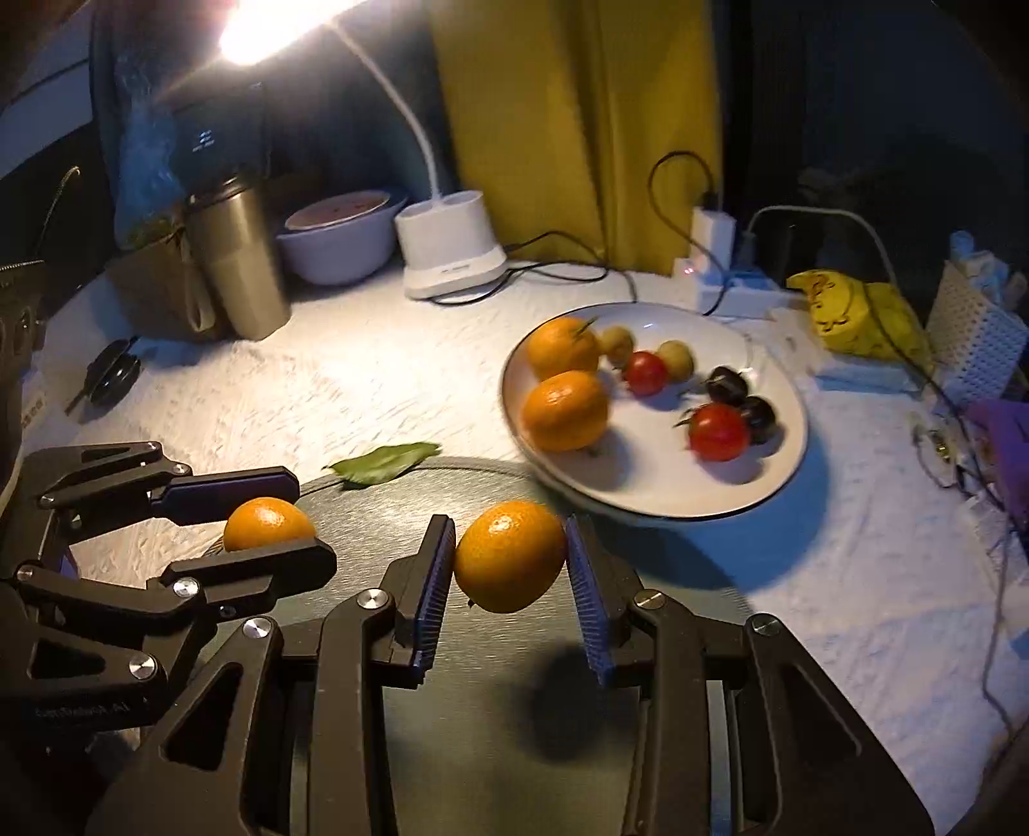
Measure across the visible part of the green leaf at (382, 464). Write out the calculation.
True span ~ 5.9 cm
Edge pixels: (340, 479), (439, 445)
Span in pixels = sqrt((439 - 340)**2 + (479 - 445)**2) = 105 px
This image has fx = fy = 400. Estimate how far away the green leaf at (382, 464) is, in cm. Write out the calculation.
Depth = focal length * true span / span in pixels = 400 * 5.9 / 105 = 22.5 cm
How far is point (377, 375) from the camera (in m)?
0.275
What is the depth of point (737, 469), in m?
0.185
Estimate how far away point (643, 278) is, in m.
0.365
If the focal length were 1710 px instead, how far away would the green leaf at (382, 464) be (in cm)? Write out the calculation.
Depth = focal length * true span / span in pixels = 1710 * 5.9 / 105 = 96.1 cm
